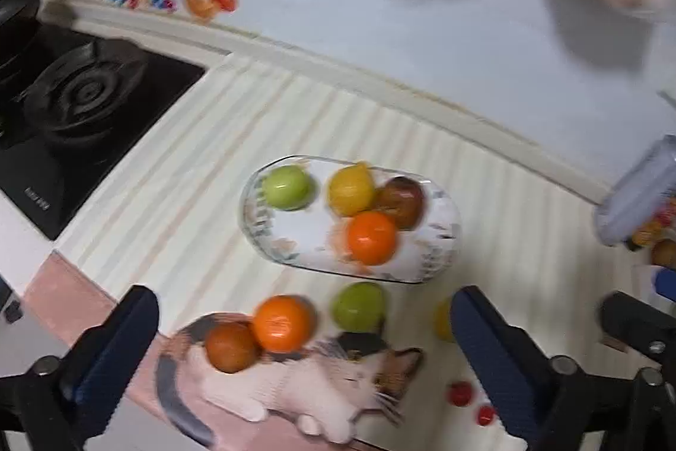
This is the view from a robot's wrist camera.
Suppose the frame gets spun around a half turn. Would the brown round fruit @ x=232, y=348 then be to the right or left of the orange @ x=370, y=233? right
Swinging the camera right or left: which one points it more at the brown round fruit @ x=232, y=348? left
